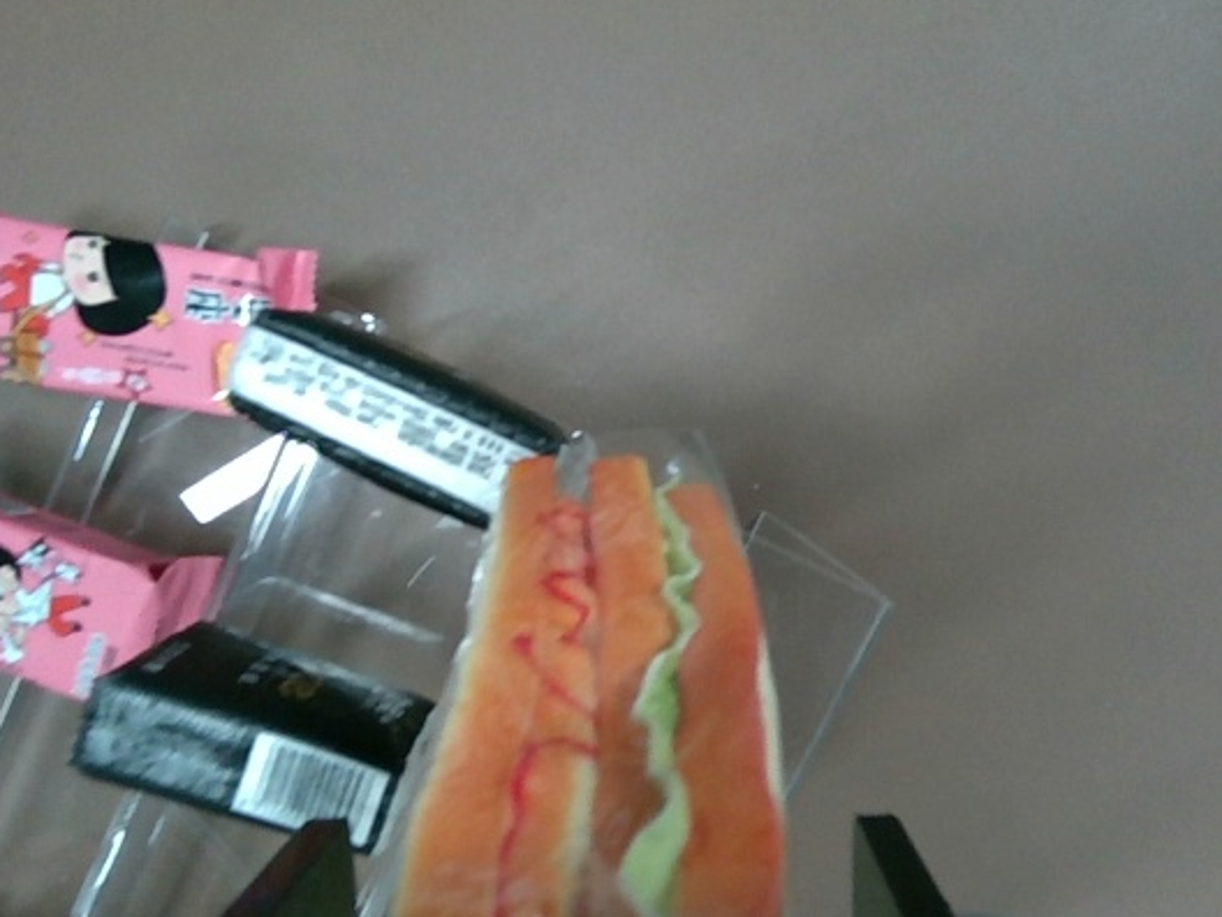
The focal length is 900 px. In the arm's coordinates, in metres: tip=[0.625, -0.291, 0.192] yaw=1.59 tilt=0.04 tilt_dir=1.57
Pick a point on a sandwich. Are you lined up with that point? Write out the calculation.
Sandwich: at (602, 776)
Spot straight below the gripper: (611, 828)
Error right in the image ≈ 0.000 m
Error up in the image ≈ 0.023 m
Image right, in the arm's axes = (cos(yaw), sin(yaw)) = (cos(1.59), sin(1.59)) = (-0.019, 1.000)
Image up, in the arm's axes = (-sin(yaw), cos(yaw)) = (-1.000, -0.019)
Move = error right × image right + error up × image up = 0.000 × (-0.019, 1.000) + 0.023 × (-1.000, -0.019) = (-0.023, 0.000) m
New position = tip + move = (0.625, -0.291) + (-0.023, 0.000) = (0.602, -0.291) m
Length of the move = √((-0.023)² + 0.000²) = 0.023 m
Lined up (within 0.02 m)? 0.023 ≥ 0.02, so no
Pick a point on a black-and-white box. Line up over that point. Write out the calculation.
Black-and-white box: at (394, 417)
Spot straight below the gripper: (611, 828)
Error right in the image ≈ -0.049 m
Error up in the image ≈ 0.071 m
Image right, in the arm's axes = (cos(yaw), sin(yaw)) = (cos(1.59), sin(1.59)) = (-0.019, 1.000)
Image up, in the arm's axes = (-sin(yaw), cos(yaw)) = (-1.000, -0.019)
Move = error right × image right + error up × image up = -0.049 × (-0.019, 1.000) + 0.071 × (-1.000, -0.019) = (-0.070, -0.050) m
New position = tip + move = (0.625, -0.291) + (-0.070, -0.050) = (0.555, -0.341) m
Length of the move = √((-0.070)² + (-0.050)²) = 0.086 m
Lined up already (within 0.02 m)? 0.086 ≥ 0.02, so no
